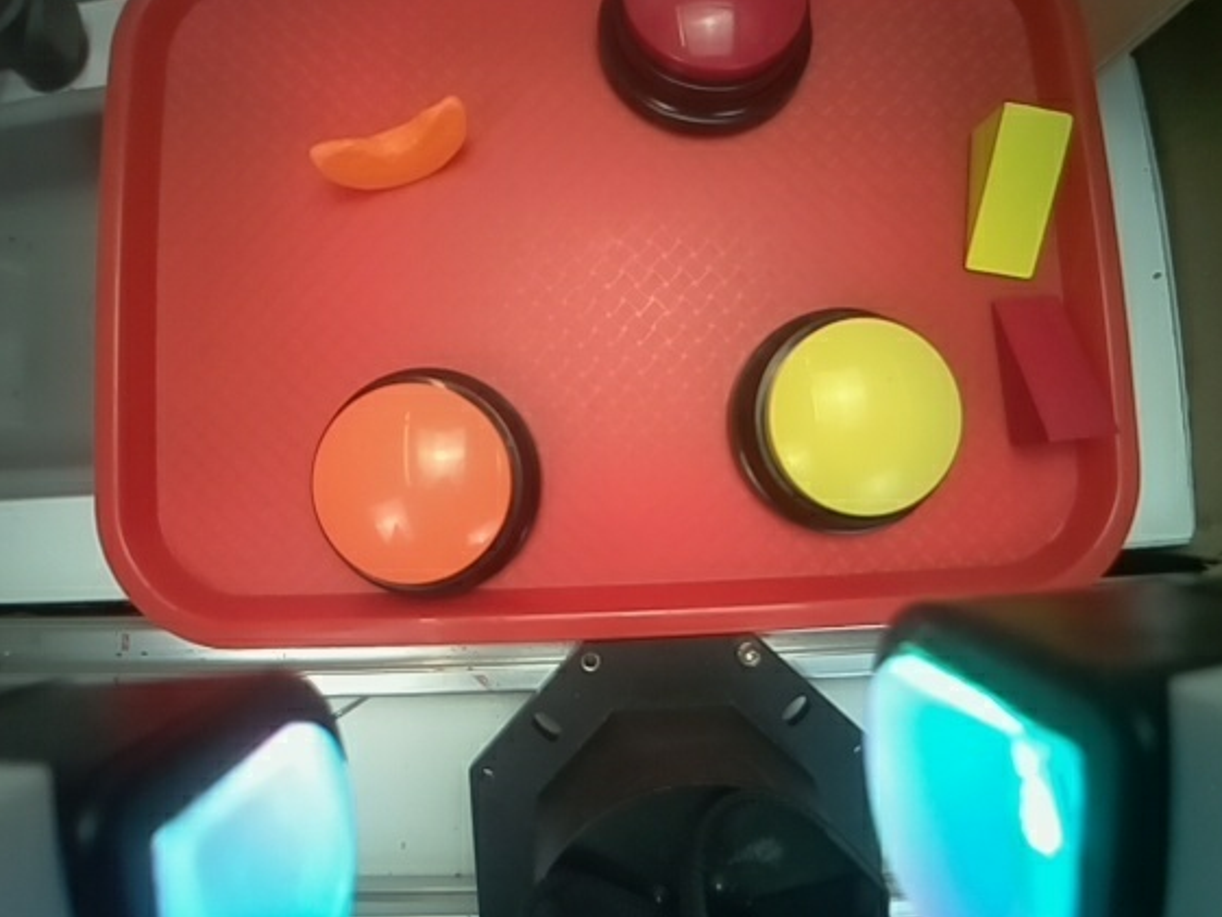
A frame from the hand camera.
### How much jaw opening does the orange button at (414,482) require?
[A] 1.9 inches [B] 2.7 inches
[B]

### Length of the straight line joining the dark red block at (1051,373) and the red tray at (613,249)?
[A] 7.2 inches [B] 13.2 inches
[A]

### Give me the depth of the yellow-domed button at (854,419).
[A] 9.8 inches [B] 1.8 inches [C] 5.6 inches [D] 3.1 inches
[A]

